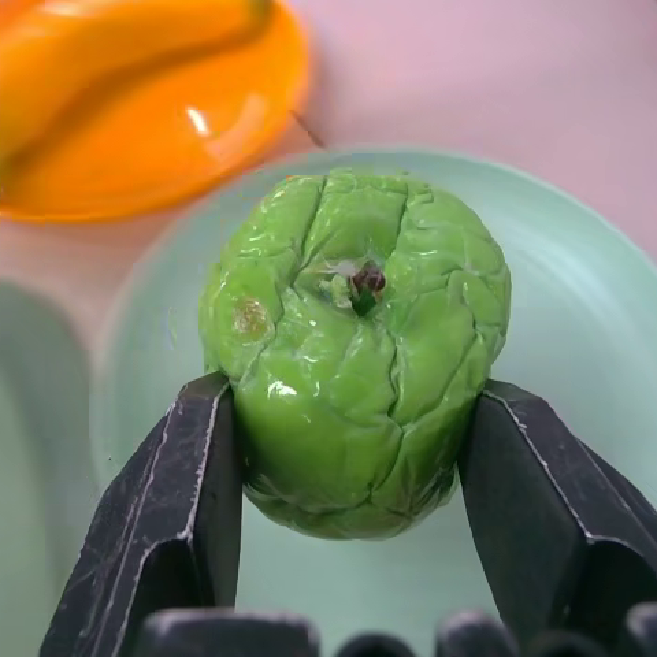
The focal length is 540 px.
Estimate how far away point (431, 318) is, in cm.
8.3
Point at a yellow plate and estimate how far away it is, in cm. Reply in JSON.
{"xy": [219, 132], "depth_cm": 24.9}
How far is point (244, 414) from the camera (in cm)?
8.2
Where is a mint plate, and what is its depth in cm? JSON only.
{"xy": [608, 355], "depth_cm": 18.7}
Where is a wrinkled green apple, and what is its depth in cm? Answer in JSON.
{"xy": [356, 349], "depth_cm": 7.8}
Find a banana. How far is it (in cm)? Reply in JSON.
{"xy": [89, 55], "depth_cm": 25.4}
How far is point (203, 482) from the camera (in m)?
0.065
